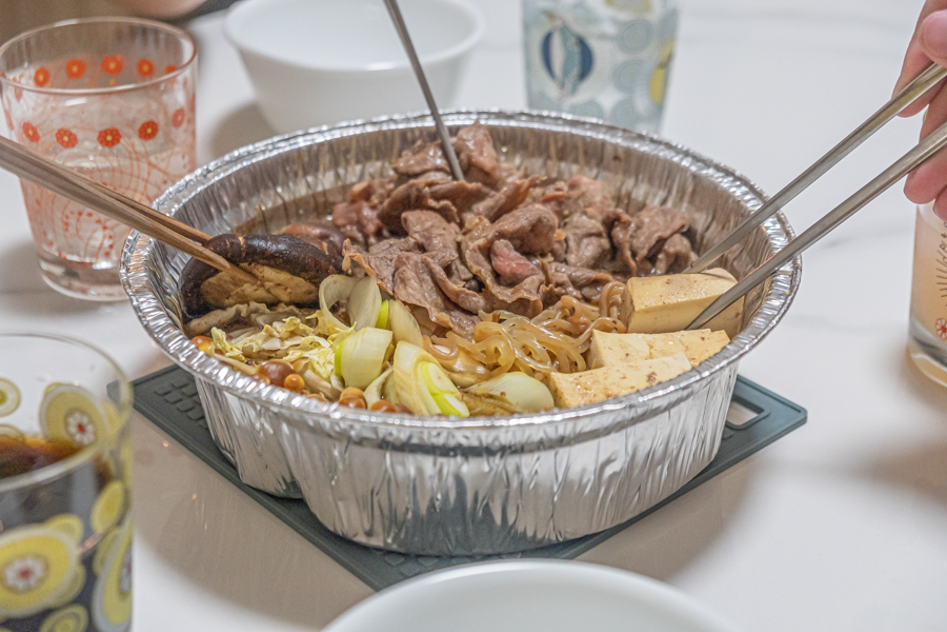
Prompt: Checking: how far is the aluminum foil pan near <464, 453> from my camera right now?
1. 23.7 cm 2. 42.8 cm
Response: 2

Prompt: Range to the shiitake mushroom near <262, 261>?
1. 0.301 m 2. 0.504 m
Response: 2

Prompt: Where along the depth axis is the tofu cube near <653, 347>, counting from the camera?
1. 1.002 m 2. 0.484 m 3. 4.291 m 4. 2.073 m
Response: 2

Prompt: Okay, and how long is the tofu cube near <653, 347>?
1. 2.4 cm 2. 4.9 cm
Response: 2

